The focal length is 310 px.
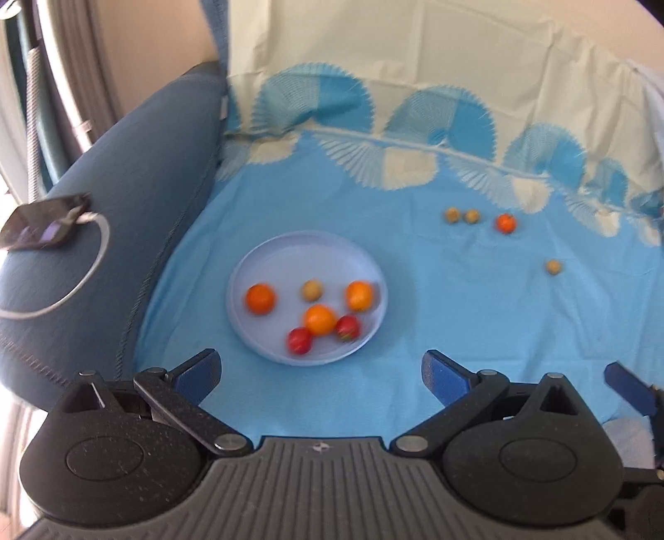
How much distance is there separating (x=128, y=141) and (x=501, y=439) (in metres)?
0.507

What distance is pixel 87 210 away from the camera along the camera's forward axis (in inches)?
10.05

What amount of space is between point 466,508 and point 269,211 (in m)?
0.482

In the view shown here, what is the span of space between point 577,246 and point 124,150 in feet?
2.726

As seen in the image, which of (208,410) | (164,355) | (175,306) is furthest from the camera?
(175,306)

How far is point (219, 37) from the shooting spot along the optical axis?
0.496 metres

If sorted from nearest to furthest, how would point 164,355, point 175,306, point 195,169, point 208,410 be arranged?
point 208,410 < point 164,355 < point 175,306 < point 195,169

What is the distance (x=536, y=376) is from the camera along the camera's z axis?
32.9 cm

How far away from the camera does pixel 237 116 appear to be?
55.6 cm

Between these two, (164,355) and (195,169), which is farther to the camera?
(195,169)

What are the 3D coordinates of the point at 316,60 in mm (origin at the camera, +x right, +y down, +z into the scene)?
(-15, -428, 498)

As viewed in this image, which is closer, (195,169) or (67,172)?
(67,172)

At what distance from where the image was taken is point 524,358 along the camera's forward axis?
34.4 centimetres

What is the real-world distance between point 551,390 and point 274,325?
1.047 feet

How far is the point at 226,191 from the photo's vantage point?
490 mm

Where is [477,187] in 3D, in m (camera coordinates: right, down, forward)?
(0.314, -0.183, 0.555)

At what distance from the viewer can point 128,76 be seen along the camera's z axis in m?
0.654

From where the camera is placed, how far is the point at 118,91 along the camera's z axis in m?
0.687

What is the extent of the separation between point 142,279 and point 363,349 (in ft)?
0.950

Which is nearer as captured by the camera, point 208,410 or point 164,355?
point 208,410

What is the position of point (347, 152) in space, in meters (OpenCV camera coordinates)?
(0.046, -0.241, 0.560)

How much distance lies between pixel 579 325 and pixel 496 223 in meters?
0.240

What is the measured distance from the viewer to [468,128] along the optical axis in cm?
57.3
